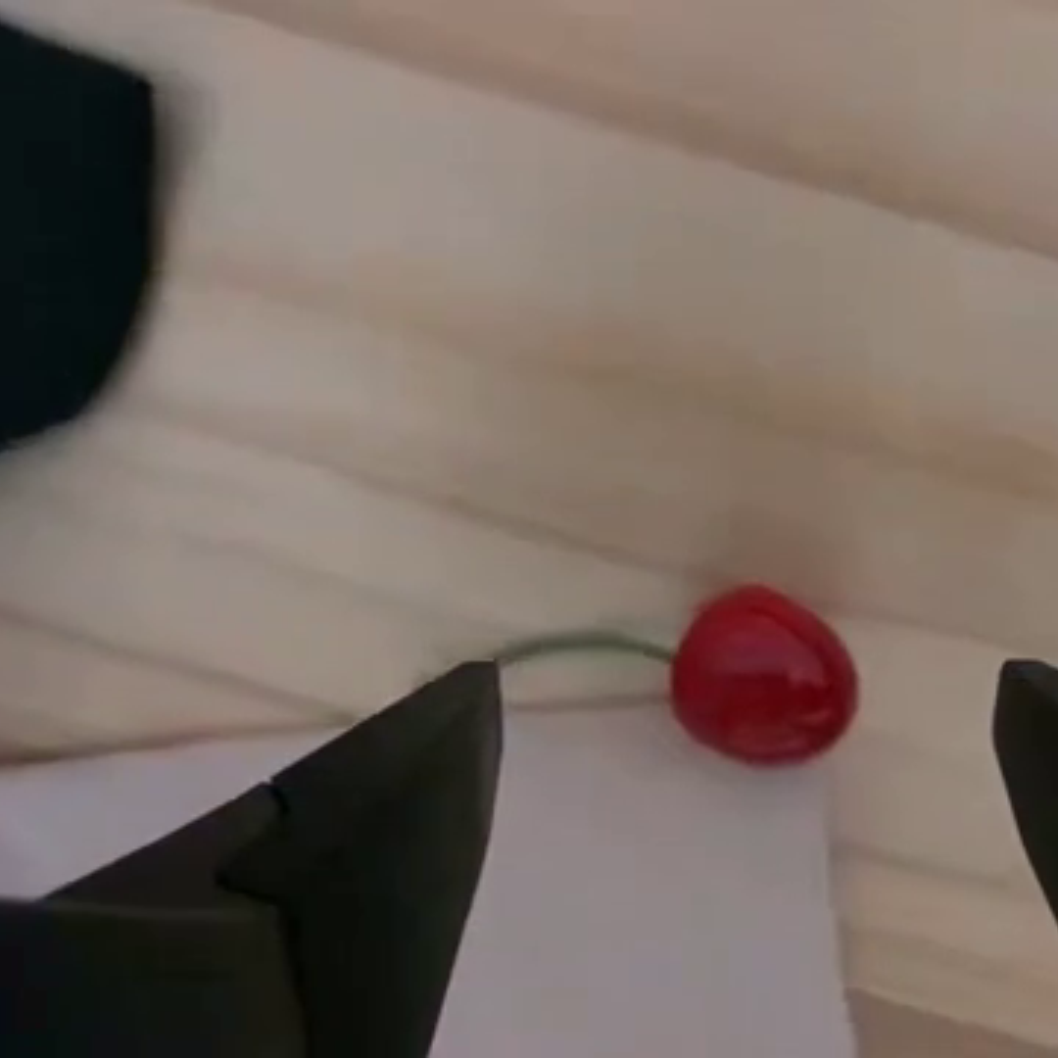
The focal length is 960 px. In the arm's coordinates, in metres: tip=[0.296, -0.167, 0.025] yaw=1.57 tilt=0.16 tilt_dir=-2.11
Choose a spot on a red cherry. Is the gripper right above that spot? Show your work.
Red cherry: at (765, 674)
Where the gripper would land: (776, 622)
Error right in the picture ≈ -0.001 m
Error up in the picture ≈ -0.007 m
Picture right, in the arm's axes = (cos(yaw), sin(yaw)) = (cos(1.57), sin(1.57)) = (0.001, 1.000)
Picture up, in the arm's axes = (-sin(yaw), cos(yaw)) = (-1.000, 0.001)
Move = error right * picture right + error up * picture up = -0.001 * (0.001, 1.000) + (-0.007) * (-1.000, 0.001) = (0.007, -0.001) m
Target = tip + move = (0.296, -0.167) + (0.007, -0.001) = (0.303, -0.168) m
Distance to move = sqrt(0.007^2 + (-0.001)^2) = 0.007 m
Lined up (within 0.02 m)? 0.007 < 0.02, so yes
